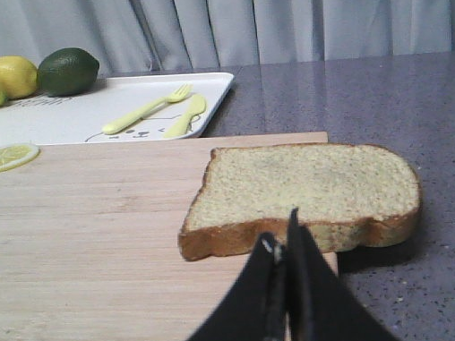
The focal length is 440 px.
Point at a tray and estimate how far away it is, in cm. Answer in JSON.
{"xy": [47, 109], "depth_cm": 58.9}
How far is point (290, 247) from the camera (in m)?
0.099
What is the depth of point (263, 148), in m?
0.333
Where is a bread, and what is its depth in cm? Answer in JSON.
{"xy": [306, 194], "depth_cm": 26.4}
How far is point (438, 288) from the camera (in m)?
0.233
